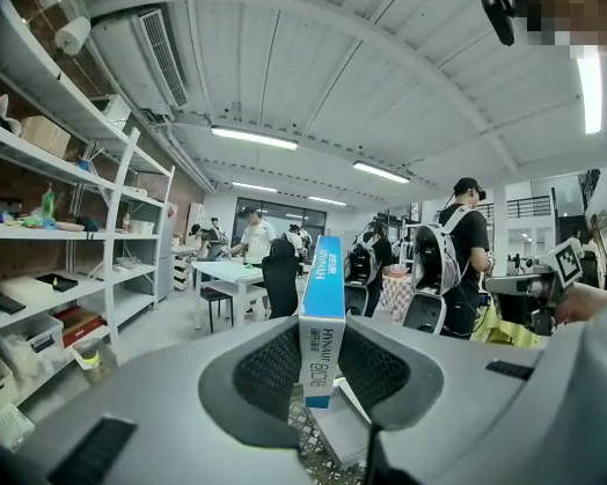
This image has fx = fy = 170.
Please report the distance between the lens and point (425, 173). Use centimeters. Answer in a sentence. The depth of point (425, 173) is 295 cm.
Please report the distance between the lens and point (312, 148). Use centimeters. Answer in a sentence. The depth of point (312, 148) is 256 cm.
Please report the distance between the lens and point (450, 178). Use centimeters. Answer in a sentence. The depth of point (450, 178) is 288 cm.
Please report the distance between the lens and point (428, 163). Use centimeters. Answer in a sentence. The depth of point (428, 163) is 259 cm.
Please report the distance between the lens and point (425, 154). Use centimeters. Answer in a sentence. The depth of point (425, 154) is 235 cm.
